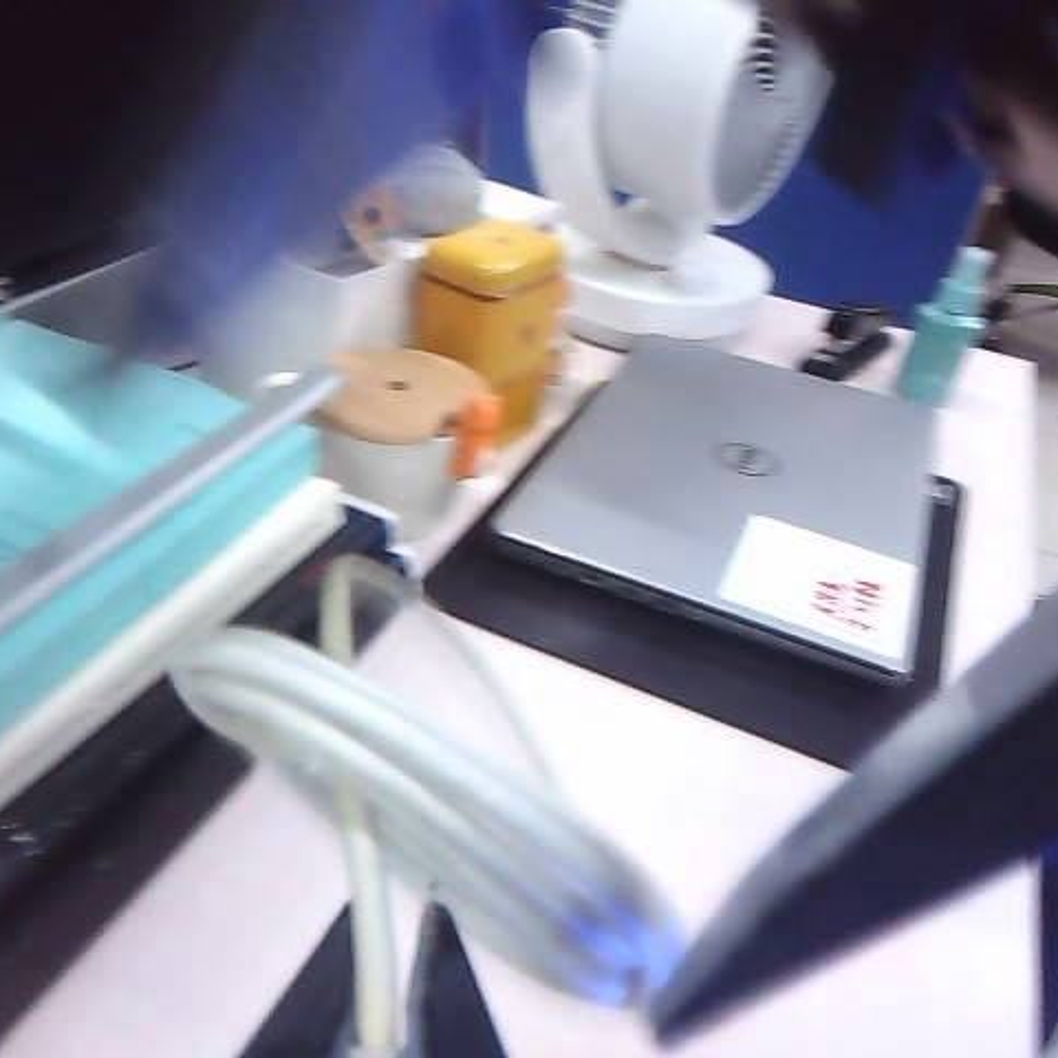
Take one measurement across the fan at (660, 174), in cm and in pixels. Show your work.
Physical span ≈ 20.4 cm
Edge pixels: (536, 174), (787, 174)
Span in pixels = 787 − 536 = 251 px
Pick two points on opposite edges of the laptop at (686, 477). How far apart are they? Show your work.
Physical span ≈ 22.8 cm
Edge pixels: (558, 439), (925, 549)
Span in pixels = √((925 − 558)² + (549 − 439)²) = 383 px
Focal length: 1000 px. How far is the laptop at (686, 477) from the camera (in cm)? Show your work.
Distance from the camera = focal length × physical span ÷ span in pixels = 1000 × 22.8 ÷ 383 = 59.5 cm
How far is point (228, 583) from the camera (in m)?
0.426
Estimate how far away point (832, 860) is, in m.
0.076
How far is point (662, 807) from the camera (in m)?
0.435
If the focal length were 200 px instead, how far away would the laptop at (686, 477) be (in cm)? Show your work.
Distance from the camera = focal length × physical span ÷ span in pixels = 200 × 22.8 ÷ 383 = 11.9 cm
